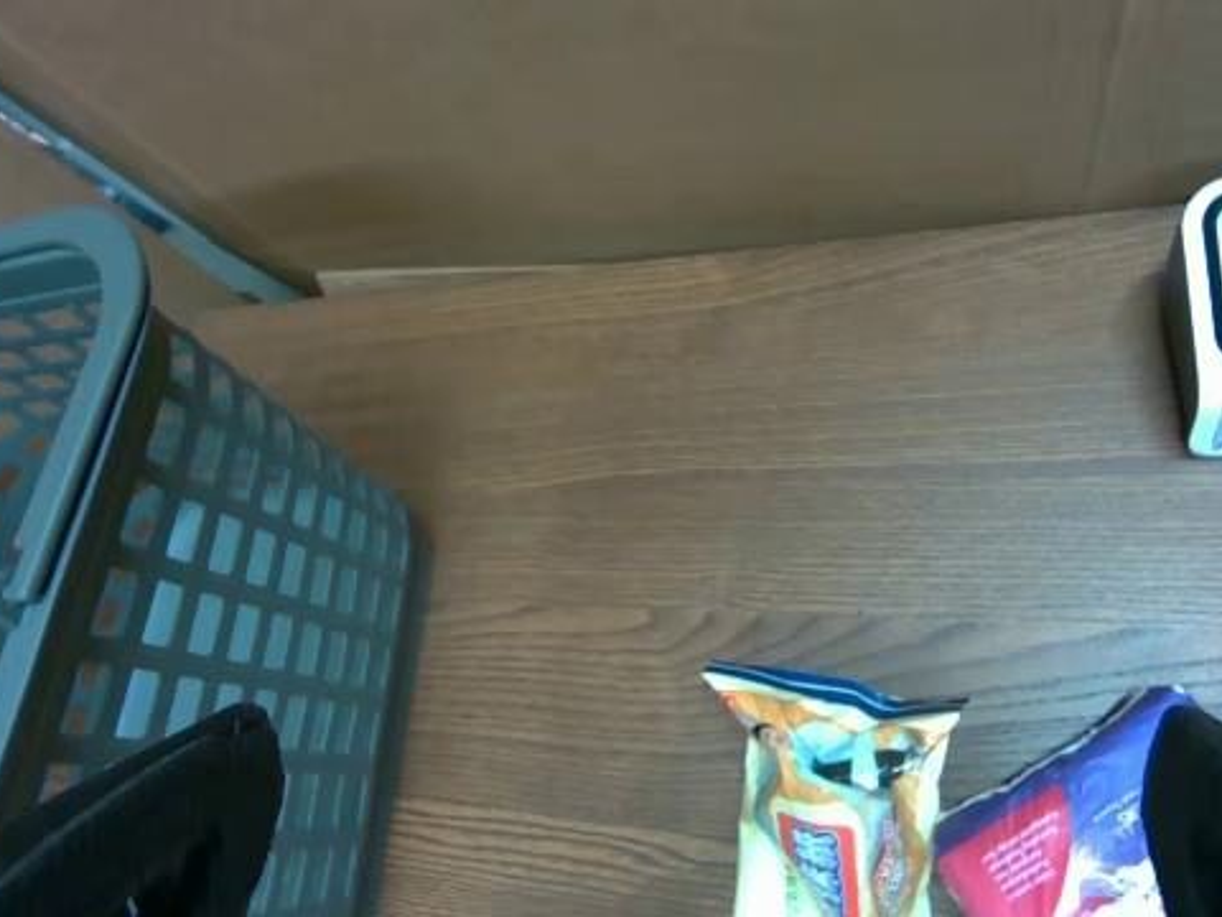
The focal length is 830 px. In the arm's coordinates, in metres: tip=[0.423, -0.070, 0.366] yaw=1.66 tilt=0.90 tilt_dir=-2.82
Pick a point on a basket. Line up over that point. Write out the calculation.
Basket: at (148, 564)
Where the gripper would land: (885, 805)
Error right in the picture ≈ -0.276 m
Error up in the picture ≈ 0.088 m
Picture right, in the arm's axes = (cos(yaw), sin(yaw)) = (cos(1.66), sin(1.66)) = (-0.089, 0.996)
Picture up, in the arm's axes = (-sin(yaw), cos(yaw)) = (-0.996, -0.089)
Move = error right * picture right + error up * picture up = -0.276 * (-0.089, 0.996) + 0.088 * (-0.996, -0.089) = (-0.063, -0.283) m
New position = tip + move = (0.423, -0.070) + (-0.063, -0.283) = (0.360, -0.353) m
Distance to move = sqrt((-0.063)^2 + (-0.283)^2) = 0.290 m
Lined up already (within 0.02 m)? 0.290 >= 0.02, so no
